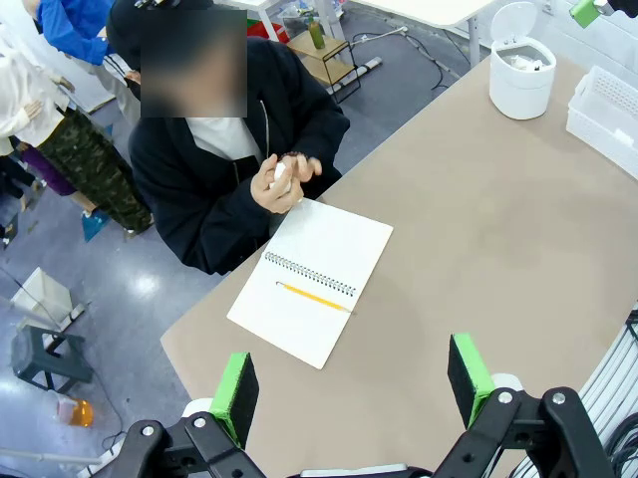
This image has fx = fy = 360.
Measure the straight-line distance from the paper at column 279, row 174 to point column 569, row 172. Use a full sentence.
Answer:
A straight line from the paper at column 279, row 174 to point column 569, row 172 would be 22.0 inches long.
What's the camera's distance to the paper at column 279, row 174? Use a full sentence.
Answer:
The z-distance from the camera to the paper at column 279, row 174 is 22.1 inches.
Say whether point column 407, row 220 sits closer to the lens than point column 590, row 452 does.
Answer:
No.
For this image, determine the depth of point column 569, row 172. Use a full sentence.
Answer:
The distance from the camera to point column 569, row 172 is 22.9 inches.
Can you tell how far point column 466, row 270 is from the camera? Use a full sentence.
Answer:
In camera coordinates, point column 466, row 270 has a depth of 22.3 inches.
